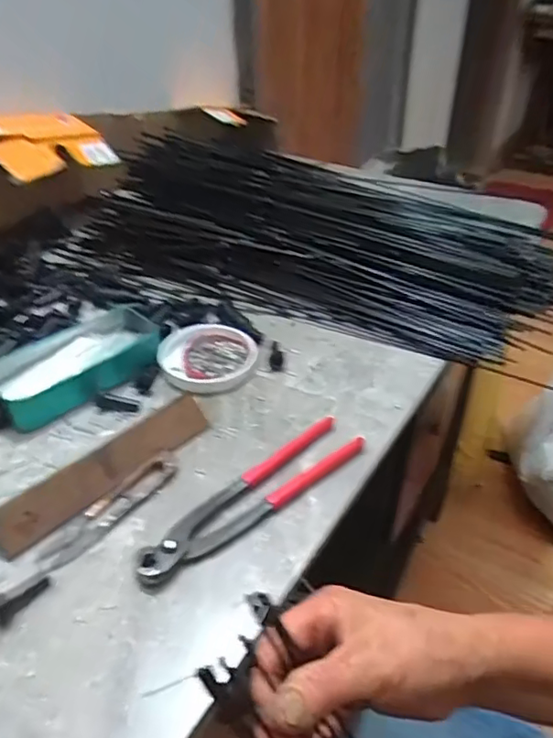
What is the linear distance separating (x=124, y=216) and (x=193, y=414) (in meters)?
0.394

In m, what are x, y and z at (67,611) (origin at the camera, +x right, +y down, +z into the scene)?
(-0.134, 0.155, 0.370)

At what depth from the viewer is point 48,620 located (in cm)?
36.6

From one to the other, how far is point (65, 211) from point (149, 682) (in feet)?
2.177

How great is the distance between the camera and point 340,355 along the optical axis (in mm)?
582

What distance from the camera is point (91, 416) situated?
1.681ft

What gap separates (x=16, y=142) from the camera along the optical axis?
2.359 feet

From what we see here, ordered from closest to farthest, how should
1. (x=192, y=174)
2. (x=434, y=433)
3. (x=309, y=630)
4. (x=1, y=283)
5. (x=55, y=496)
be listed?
(x=309, y=630) < (x=55, y=496) < (x=1, y=283) < (x=192, y=174) < (x=434, y=433)

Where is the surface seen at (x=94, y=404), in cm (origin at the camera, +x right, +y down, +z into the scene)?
(-16.3, 3.2, 52.0)

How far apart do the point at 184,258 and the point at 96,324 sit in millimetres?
170

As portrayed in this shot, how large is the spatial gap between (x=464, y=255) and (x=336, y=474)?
0.309m

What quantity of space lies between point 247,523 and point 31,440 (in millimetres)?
205

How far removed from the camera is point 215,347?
571 millimetres

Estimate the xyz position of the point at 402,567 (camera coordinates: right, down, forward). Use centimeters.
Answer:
(27.9, 43.9, 128.1)

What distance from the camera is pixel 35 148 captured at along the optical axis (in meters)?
0.732

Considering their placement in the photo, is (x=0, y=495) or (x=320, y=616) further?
(x=0, y=495)

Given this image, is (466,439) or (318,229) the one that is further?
(466,439)

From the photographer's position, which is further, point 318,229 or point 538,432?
point 538,432

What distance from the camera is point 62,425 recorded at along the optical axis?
50.2 centimetres

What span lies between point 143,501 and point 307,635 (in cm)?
17.5

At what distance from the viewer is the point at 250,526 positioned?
414 mm

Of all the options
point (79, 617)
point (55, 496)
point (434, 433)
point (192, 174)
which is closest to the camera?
point (79, 617)

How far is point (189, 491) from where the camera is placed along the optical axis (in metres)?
0.448
